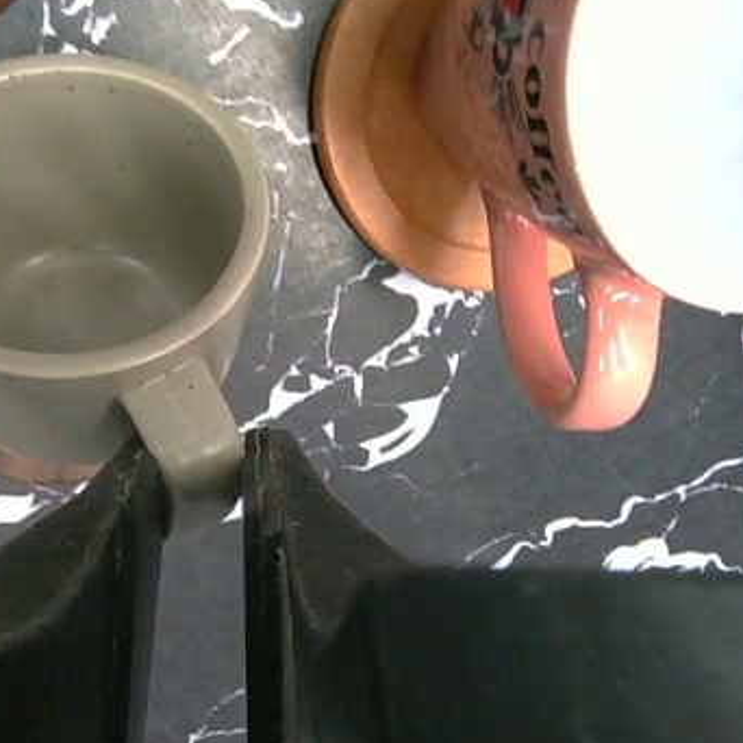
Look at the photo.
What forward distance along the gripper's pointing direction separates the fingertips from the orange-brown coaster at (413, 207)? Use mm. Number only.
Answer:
70
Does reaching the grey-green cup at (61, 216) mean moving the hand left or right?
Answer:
left
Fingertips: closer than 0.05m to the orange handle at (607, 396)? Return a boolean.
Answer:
false
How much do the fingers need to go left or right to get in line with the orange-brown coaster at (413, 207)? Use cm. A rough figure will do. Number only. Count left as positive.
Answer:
-5
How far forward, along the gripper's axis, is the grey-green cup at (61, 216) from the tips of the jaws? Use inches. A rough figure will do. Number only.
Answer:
2
